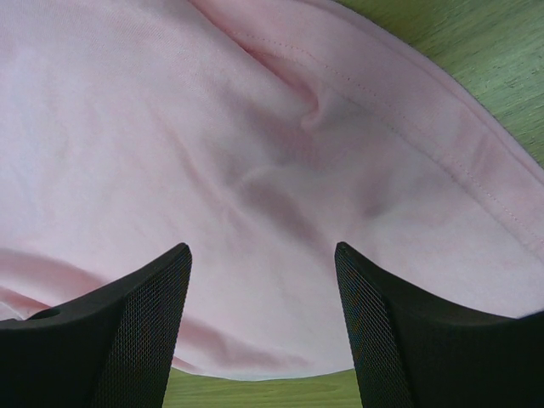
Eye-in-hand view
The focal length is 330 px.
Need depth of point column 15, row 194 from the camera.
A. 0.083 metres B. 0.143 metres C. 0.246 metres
C
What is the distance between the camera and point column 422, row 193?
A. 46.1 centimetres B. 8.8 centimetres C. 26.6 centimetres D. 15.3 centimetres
D
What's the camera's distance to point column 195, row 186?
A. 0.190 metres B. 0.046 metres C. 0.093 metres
A
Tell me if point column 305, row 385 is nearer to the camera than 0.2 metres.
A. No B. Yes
A
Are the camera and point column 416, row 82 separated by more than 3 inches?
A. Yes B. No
A
